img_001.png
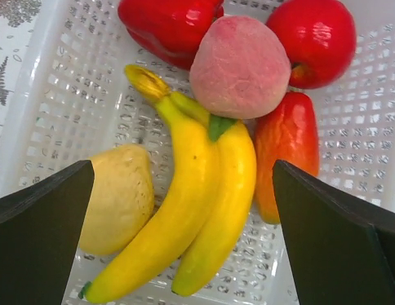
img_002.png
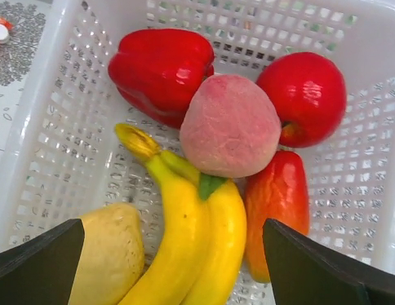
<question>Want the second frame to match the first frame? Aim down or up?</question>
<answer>down</answer>
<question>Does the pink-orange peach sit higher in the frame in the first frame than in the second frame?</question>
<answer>yes</answer>
